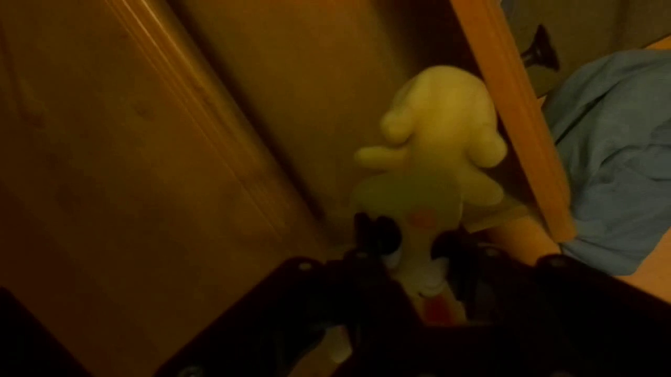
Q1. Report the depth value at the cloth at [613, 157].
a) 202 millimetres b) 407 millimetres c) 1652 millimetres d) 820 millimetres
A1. b

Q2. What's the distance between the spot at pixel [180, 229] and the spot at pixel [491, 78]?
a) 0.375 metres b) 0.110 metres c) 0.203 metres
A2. c

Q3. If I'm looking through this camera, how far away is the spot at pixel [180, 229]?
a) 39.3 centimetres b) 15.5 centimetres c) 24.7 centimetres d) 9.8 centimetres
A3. c

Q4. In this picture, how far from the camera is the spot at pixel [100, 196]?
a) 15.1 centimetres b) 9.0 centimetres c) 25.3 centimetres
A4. c

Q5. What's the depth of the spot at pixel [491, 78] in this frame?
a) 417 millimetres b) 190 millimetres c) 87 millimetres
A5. b

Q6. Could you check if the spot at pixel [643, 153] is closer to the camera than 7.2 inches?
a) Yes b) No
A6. b

